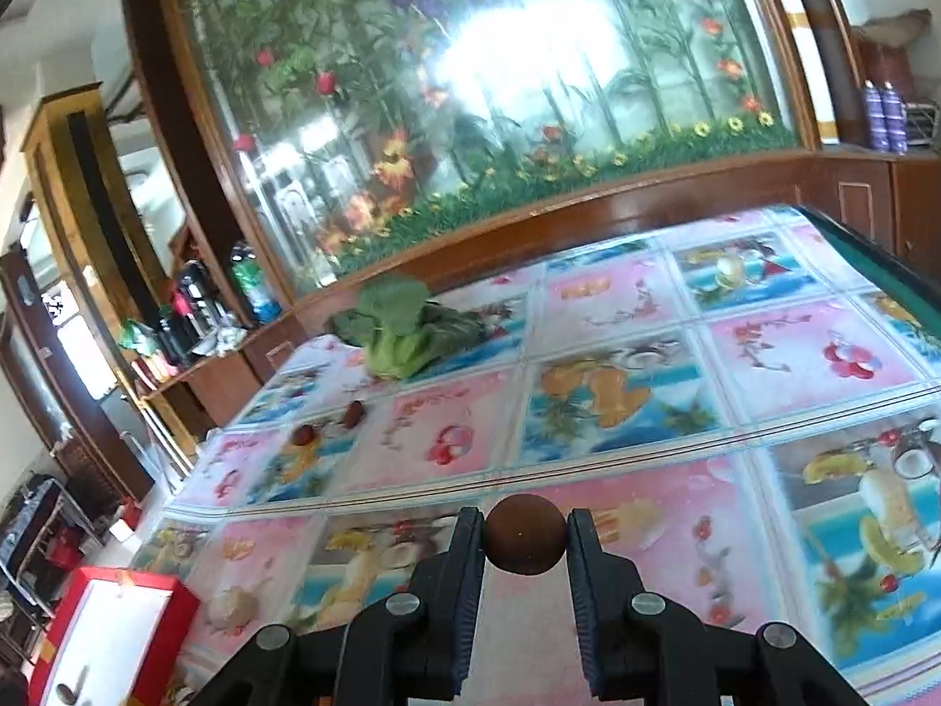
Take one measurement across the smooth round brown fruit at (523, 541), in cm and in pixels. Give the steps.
Physical size ≈ 2.2 cm
Opposite edges: (519, 574), (531, 493)
Size in the image = √((531 − 519)² + (574 − 493)²) = 82 px
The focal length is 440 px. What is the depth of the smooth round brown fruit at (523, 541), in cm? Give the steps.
Depth = focal length × physical size / size in the image = 440 × 2.2 / 82 = 11.8 cm
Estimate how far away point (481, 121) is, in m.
1.072
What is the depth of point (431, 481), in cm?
28.6
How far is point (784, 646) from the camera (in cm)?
6.1
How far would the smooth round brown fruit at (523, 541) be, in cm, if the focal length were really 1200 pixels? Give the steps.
Depth = focal length × physical size / size in the image = 1200 × 2.2 / 82 = 32.2 cm
